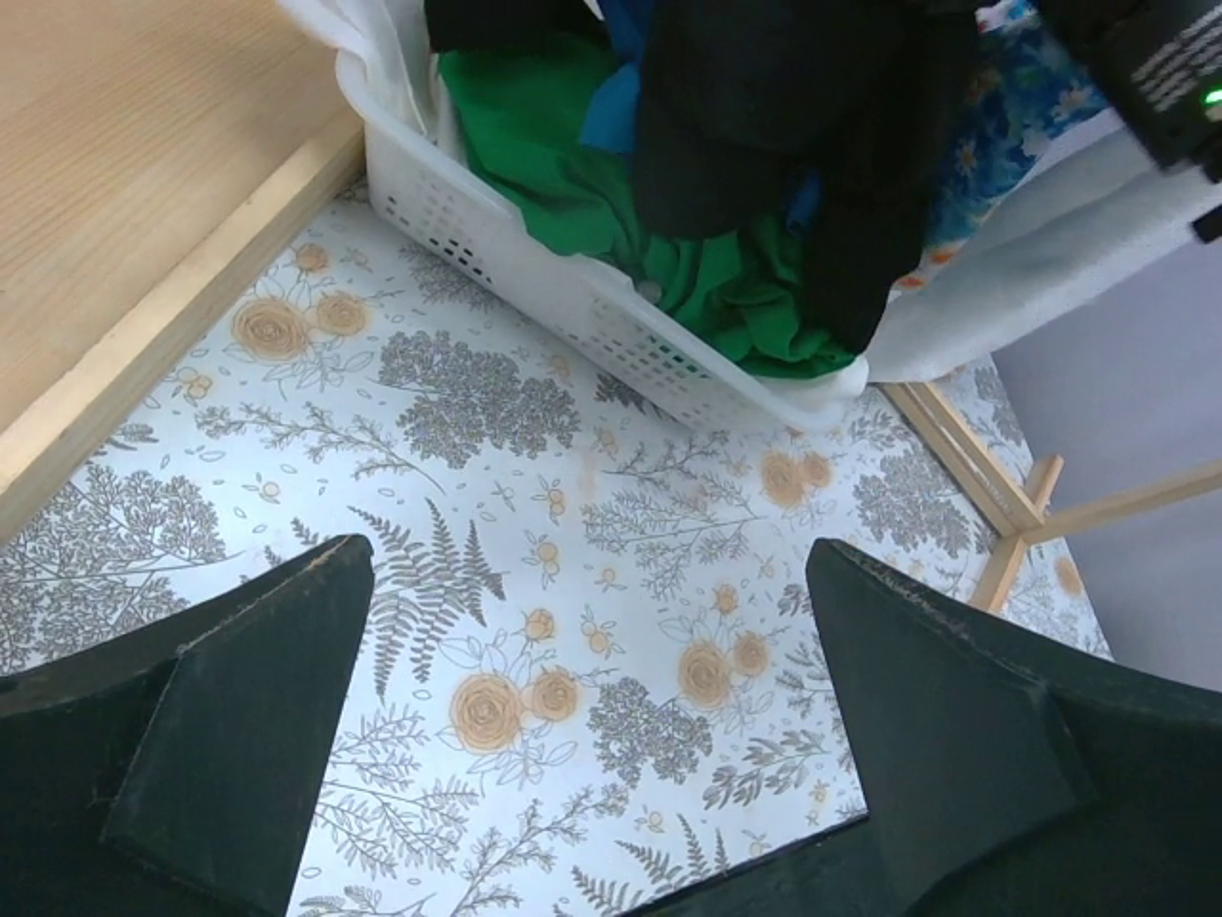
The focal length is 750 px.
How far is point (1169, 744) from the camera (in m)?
0.06
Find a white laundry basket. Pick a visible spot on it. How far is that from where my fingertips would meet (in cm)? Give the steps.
Where the fingertips would meet: at (588, 556), depth ≈ 14.9 cm
White laundry basket: at (422, 191), depth ≈ 41.1 cm
Forward = object depth − fingertip depth = 41.1 − 14.9 = 26.2 cm
Right of the fingertips ≈ -9.4 cm
Down from the fingertips ≈ -16.9 cm
Distance = √(forward² + right² + down²) = √(26.2² + (-9.4)² + (-16.9)²) = 32.6 cm
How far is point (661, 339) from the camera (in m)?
0.44
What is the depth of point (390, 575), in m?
0.40
